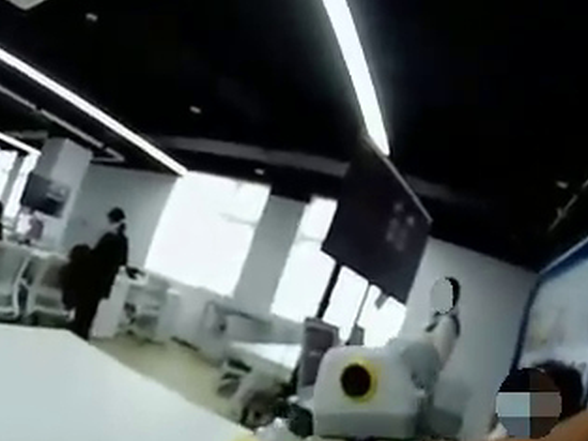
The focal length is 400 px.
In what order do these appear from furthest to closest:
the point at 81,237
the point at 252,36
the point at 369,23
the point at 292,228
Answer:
the point at 81,237
the point at 292,228
the point at 252,36
the point at 369,23

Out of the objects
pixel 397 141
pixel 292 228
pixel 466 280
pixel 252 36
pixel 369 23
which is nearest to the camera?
pixel 369 23

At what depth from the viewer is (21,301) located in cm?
233.7

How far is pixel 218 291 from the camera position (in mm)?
4709

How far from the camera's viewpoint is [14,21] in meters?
2.64

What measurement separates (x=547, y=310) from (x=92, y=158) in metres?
6.31

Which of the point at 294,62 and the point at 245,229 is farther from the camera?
the point at 245,229

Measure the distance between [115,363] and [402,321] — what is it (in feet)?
10.94

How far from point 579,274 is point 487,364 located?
1444 mm

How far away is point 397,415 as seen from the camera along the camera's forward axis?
234mm

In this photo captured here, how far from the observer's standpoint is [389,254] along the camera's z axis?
4.033 ft

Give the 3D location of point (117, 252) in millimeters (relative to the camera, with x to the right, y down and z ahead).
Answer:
(-1541, 246, 3241)

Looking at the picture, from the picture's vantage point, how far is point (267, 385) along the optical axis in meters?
2.18

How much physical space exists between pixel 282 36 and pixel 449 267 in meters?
2.84

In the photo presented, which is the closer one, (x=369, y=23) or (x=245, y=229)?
(x=369, y=23)

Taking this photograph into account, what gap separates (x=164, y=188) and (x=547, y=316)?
4.90m

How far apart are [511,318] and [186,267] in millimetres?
3910

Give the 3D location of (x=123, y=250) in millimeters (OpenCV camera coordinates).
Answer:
(-1522, 237, 3323)

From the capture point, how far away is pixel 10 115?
4.95 m

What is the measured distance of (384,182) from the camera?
1.14 metres

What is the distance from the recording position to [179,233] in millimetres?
5168

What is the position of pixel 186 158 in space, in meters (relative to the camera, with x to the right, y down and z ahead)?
(-1.467, -0.892, 5.383)

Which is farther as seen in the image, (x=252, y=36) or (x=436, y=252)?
(x=436, y=252)
